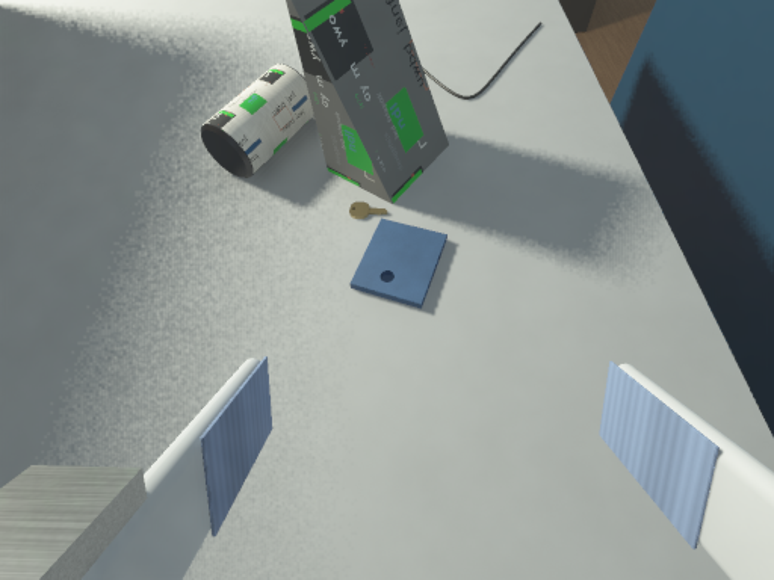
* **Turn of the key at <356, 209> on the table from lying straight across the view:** 9 degrees
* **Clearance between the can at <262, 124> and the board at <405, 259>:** 14.7 centimetres
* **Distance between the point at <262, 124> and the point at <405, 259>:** 20.8 centimetres
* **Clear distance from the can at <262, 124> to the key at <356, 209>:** 10.9 centimetres
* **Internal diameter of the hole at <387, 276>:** 1.3 centimetres
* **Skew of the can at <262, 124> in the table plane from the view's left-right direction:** 59 degrees
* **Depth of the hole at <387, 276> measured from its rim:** 0.7 centimetres
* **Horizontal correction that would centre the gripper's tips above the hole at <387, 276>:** 16.9 centimetres
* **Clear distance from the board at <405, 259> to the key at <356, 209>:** 1.0 centimetres
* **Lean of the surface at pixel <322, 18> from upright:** 26 degrees
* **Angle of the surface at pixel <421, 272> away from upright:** 90 degrees
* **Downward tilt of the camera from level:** 59 degrees
